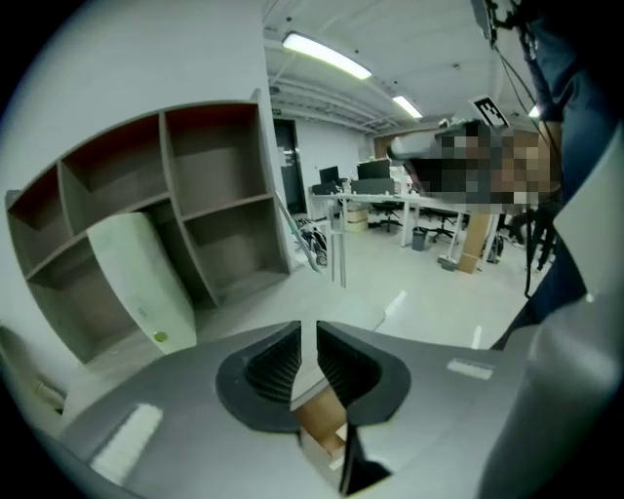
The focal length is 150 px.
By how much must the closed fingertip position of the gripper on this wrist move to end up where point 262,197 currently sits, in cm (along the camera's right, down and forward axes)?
(-14.2, -19.3, 26.6)

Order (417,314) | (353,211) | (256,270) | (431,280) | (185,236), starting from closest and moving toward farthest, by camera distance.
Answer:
(185,236) < (256,270) < (417,314) < (431,280) < (353,211)

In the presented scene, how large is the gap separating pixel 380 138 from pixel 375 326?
571.1cm

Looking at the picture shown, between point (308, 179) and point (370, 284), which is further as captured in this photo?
point (308, 179)

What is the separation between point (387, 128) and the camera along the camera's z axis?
3.574 meters

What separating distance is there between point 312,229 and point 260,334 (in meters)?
2.128

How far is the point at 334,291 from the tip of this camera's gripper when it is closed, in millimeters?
306

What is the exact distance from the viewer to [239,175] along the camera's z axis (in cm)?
42.2

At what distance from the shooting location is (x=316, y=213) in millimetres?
3944

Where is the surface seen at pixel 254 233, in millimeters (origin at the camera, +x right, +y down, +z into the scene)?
(-206, -55, 511)

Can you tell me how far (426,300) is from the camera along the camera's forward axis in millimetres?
1089

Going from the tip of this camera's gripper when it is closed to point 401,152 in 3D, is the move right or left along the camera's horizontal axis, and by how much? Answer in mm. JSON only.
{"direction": "right", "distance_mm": 100}

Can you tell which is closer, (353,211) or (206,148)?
(206,148)

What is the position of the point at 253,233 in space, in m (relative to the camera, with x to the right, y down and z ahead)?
(-0.209, -0.055, 0.508)

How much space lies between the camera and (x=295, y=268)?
1.758 feet

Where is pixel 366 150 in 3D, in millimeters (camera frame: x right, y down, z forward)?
(1828, -3328, 4275)

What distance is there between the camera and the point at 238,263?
1.623 ft

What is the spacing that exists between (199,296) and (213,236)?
0.203 metres

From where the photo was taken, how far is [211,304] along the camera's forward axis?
39.1 centimetres

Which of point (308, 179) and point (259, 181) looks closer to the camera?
point (259, 181)

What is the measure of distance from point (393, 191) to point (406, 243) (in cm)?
81.6

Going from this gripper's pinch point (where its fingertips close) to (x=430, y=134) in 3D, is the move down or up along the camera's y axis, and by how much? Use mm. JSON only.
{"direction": "up", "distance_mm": 188}

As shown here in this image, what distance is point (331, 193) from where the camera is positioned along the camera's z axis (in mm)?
2982

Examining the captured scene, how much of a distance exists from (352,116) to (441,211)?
3303 mm

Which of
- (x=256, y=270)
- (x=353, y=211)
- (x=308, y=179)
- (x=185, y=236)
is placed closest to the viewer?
(x=185, y=236)

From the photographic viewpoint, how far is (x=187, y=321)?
0.290m

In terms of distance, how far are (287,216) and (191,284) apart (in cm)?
38.5
